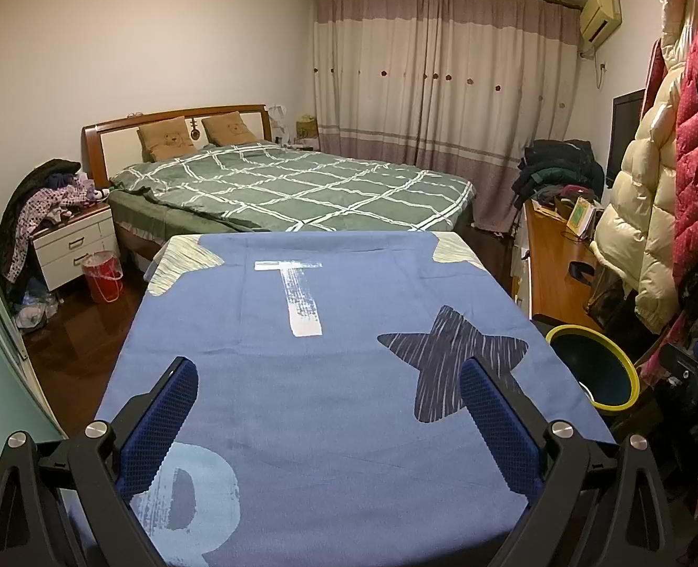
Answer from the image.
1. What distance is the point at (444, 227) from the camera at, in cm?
I'd say 140.7 centimeters.
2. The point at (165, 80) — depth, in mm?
About 1905 millimeters.
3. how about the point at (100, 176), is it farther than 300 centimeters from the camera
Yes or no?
No.
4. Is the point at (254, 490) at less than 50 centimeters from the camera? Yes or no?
Yes.
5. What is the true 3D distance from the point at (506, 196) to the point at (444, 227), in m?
That's roughly 1.823 meters.
